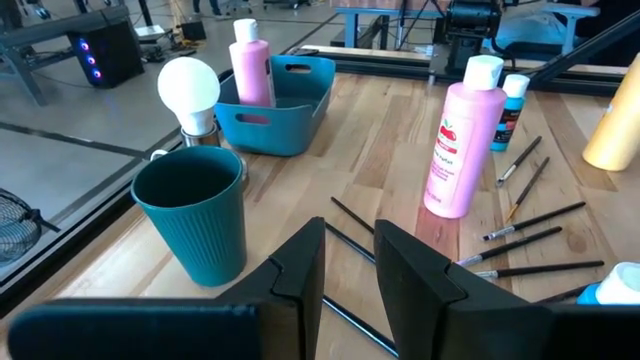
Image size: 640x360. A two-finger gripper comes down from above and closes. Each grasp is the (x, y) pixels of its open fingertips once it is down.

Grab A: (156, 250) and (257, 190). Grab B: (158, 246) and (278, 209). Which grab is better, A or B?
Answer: A

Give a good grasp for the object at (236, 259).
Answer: [[138, 221], [250, 184]]

